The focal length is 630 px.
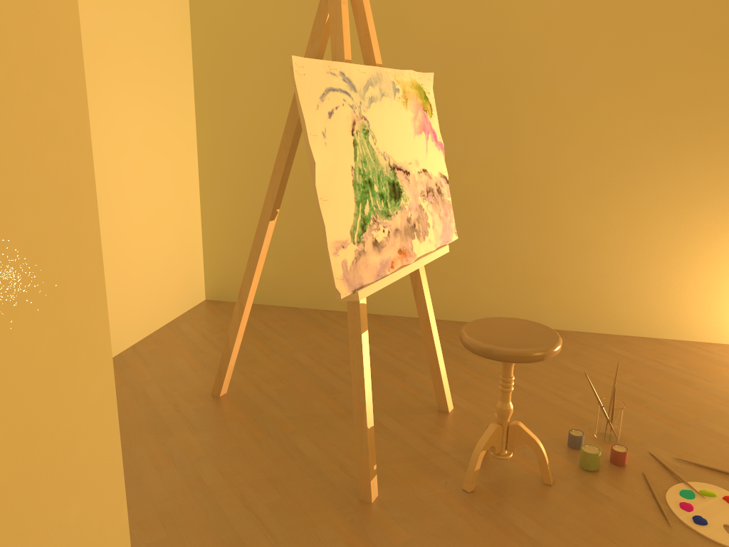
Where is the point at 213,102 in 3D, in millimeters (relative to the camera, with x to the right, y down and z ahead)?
(-945, -1075, 3964)

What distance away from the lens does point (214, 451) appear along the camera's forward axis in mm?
2450

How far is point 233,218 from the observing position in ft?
13.6

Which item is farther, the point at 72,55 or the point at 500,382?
the point at 500,382

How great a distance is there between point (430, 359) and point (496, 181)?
1425 millimetres

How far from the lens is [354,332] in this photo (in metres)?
2.14

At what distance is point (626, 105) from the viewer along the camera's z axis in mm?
3443

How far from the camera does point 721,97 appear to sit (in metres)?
3.33

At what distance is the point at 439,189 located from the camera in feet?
8.75

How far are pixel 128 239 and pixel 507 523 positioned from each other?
7.91 feet

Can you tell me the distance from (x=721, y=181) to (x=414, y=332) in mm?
1877

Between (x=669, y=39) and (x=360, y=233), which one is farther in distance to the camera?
(x=669, y=39)

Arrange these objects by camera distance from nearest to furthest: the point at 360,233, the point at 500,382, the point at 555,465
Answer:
the point at 360,233 < the point at 500,382 < the point at 555,465

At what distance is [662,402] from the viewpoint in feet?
9.54

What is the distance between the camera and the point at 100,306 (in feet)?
3.05

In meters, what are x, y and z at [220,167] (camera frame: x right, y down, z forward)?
(-0.93, -0.68, 4.07)

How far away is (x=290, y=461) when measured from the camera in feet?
7.82

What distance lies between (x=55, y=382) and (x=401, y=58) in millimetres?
3189

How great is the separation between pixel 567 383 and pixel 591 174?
1.23 m

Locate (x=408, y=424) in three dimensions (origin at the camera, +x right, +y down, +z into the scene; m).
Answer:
(0.19, 0.64, 2.67)

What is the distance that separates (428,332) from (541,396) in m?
0.70

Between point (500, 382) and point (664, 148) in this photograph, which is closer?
point (500, 382)

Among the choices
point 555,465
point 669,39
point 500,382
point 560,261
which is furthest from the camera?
point 560,261
